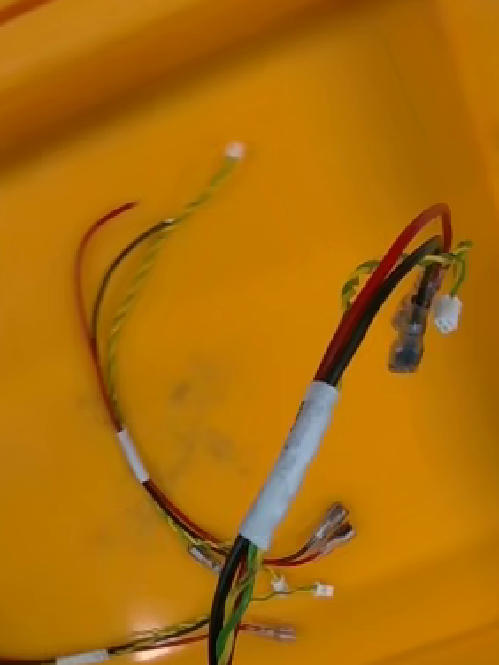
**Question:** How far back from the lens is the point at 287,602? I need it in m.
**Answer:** 0.299 metres

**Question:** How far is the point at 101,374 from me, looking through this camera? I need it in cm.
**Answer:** 27.1 centimetres

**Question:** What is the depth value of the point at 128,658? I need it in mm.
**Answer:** 303 millimetres

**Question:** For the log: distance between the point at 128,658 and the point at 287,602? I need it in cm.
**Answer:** 7.6 centimetres

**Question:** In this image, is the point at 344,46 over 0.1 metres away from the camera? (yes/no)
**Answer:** yes

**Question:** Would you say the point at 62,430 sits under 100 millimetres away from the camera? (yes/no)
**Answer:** no

